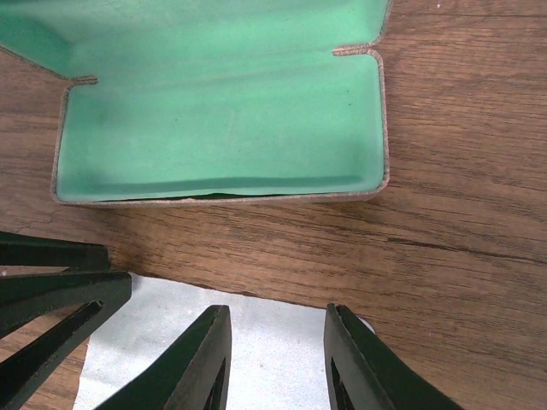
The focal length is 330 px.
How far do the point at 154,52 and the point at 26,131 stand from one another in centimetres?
10.3

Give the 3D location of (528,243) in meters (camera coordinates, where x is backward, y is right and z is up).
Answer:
(-0.135, 0.105, -0.016)

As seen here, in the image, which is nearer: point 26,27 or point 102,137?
point 26,27

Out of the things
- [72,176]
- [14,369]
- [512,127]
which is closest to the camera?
[14,369]

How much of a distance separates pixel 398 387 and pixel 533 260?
0.117m

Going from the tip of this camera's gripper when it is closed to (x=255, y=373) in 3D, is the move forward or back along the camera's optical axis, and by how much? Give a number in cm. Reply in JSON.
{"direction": "forward", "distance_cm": 5.2}

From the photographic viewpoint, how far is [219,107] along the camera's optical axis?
0.568 ft

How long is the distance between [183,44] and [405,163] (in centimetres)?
11.6

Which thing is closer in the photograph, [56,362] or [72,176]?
[56,362]

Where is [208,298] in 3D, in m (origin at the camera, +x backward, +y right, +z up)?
(-0.157, -0.030, -0.044)

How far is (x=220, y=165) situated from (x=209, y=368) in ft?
0.351

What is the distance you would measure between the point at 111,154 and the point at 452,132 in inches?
6.77

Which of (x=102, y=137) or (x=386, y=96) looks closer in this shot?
(x=386, y=96)

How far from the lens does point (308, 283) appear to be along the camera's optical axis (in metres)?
0.150

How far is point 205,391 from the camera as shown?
74 millimetres

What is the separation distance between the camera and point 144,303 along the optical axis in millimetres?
163

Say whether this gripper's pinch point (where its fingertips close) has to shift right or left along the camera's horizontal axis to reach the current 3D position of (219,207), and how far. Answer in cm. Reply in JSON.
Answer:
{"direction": "left", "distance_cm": 2.8}

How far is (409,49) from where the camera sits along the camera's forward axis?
161mm

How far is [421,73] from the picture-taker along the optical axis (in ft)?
0.516

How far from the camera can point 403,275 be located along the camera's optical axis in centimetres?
14.3

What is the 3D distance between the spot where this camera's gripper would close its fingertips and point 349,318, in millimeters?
23

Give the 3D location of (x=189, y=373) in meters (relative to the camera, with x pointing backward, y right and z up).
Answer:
(-0.061, -0.015, -0.031)

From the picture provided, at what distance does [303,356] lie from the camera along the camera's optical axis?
144mm

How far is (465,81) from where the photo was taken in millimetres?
153

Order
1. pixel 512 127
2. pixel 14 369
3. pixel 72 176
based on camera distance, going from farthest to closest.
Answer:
pixel 72 176
pixel 512 127
pixel 14 369

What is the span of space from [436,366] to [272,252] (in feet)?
0.270

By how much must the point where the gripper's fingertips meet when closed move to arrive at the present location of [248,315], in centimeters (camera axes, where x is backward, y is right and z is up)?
(-5.7, -1.2, -1.6)
